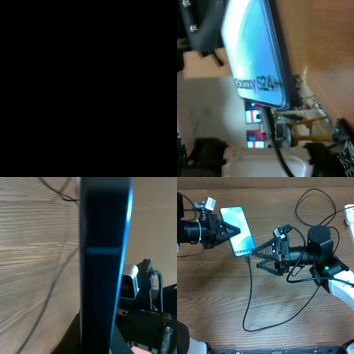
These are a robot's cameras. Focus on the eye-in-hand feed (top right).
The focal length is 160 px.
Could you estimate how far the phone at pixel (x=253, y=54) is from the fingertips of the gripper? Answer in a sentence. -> Measured at the fingertips, my distance to the phone at pixel (x=253, y=54) is 55mm.
